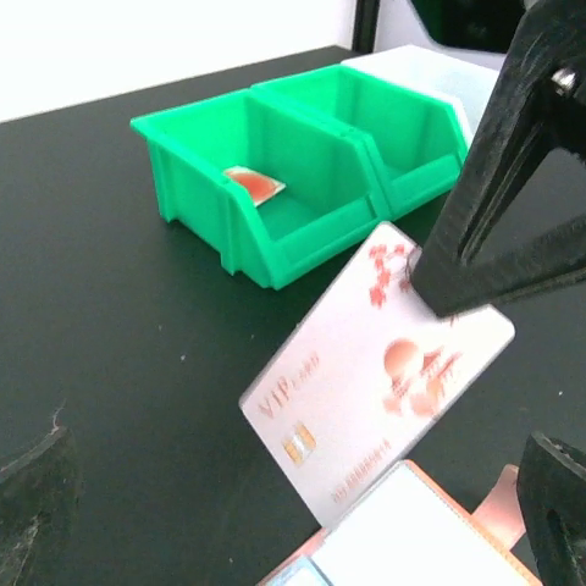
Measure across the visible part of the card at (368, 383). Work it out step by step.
Real size: about 5.2 cm
Endpoints: (299, 324), (426, 432)
Size in pixels = sqrt((426 - 299)^2 + (432 - 324)^2) = 167 px
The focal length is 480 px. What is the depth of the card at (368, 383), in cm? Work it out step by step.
Depth = focal length * real size / size in pixels = 480 * 5.2 / 167 = 14.9 cm
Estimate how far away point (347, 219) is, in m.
0.355
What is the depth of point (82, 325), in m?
0.318
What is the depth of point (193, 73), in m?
0.688
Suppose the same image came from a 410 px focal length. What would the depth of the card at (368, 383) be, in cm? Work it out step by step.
Depth = focal length * real size / size in pixels = 410 * 5.2 / 167 = 12.8 cm
